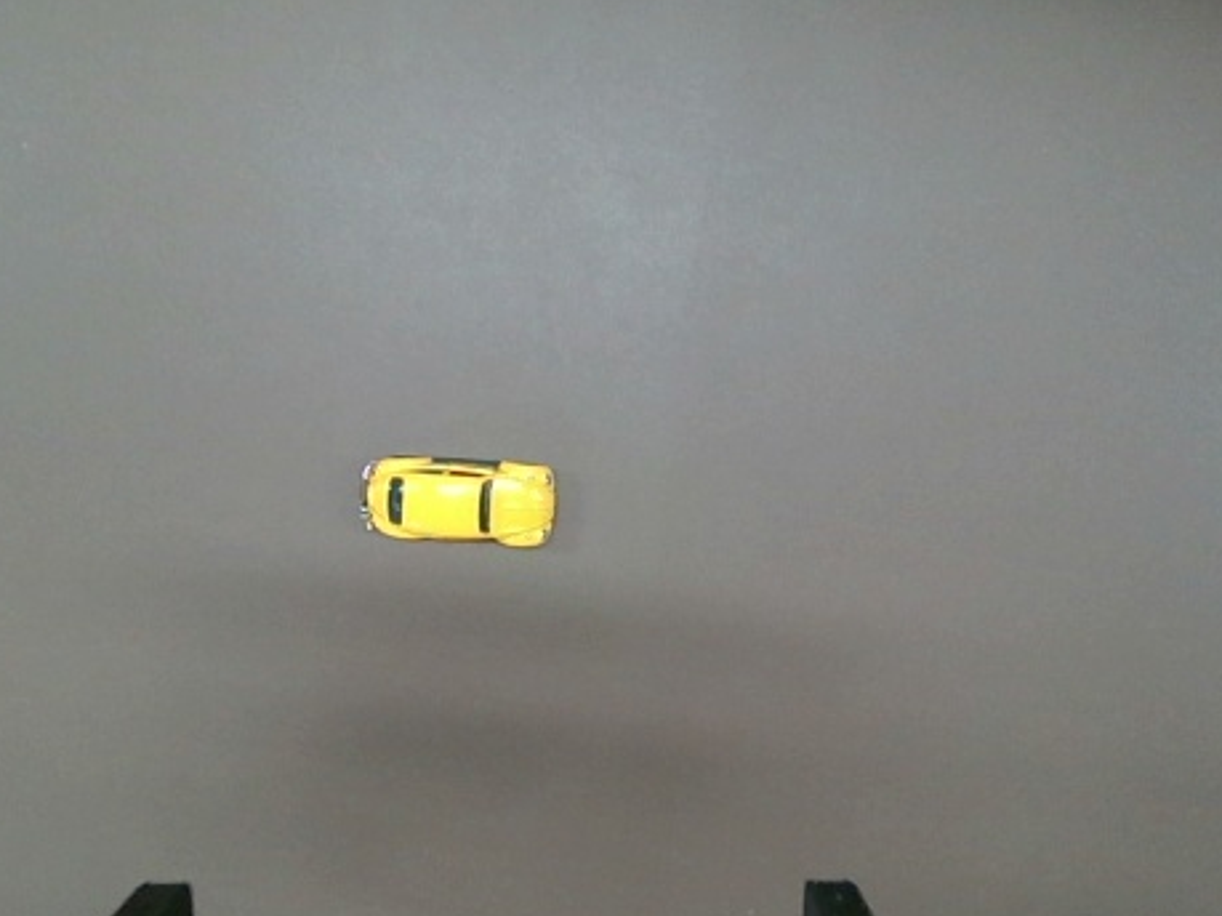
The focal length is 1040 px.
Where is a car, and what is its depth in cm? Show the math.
Position in the image: (459, 499)
Opposite edges: (362, 496), (553, 506)
Size in the image = √((553 − 362)² + (506 − 496)²) = 191 px
True size ≈ 10.7 cm
Depth = focal length × true size / size in the image = 1040 × 10.7 / 191 = 58.3 cm
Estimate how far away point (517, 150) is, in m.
0.57
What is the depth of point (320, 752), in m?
0.62
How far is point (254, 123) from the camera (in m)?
0.57
